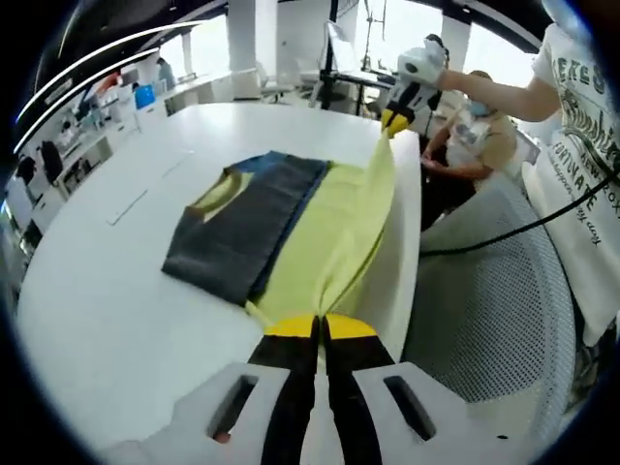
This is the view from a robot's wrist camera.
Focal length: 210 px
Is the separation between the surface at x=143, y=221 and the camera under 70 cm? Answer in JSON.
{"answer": true}
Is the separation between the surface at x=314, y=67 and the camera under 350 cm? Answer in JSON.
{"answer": true}
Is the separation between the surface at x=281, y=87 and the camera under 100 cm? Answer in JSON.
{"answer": false}
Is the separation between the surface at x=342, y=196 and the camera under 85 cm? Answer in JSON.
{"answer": true}
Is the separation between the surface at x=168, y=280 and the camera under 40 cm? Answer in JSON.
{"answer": true}
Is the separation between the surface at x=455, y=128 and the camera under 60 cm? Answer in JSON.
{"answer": false}
